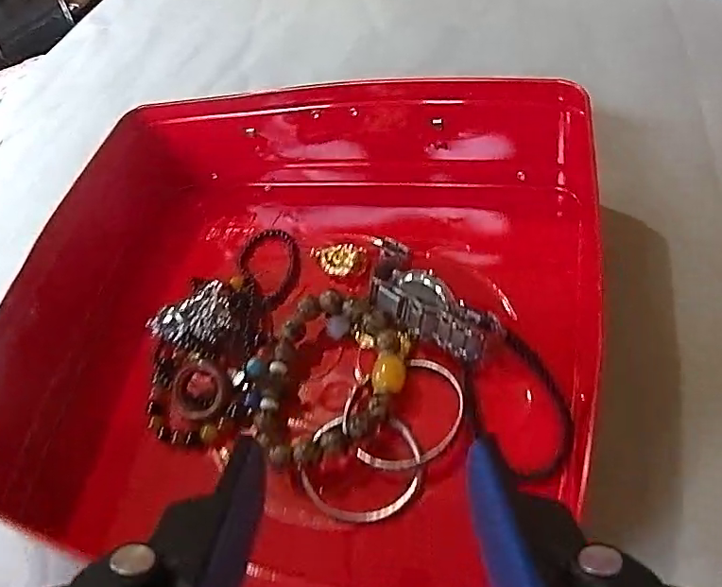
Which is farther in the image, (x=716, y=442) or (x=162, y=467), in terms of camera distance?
(x=162, y=467)

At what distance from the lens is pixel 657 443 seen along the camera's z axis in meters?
0.20

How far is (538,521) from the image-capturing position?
0.284 ft

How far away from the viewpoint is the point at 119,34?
0.56 metres

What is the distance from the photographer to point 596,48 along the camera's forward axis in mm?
353

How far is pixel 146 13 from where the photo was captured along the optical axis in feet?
1.91

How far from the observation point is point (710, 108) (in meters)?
0.30

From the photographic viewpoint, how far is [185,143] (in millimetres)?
318

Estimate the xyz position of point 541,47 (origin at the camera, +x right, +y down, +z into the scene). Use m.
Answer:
(0.124, -0.172, 0.365)

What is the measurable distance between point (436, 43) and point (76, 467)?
1.171ft

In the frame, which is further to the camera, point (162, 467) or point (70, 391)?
point (70, 391)

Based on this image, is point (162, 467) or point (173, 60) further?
point (173, 60)

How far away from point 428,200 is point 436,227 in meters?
0.02

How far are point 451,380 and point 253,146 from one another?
0.557 feet

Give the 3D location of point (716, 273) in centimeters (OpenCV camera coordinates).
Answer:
(16.4, -1.0, 23.2)

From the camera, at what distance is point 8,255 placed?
367 millimetres

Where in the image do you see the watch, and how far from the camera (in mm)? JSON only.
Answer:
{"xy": [433, 311], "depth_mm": 233}

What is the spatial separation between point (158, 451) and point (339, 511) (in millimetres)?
92
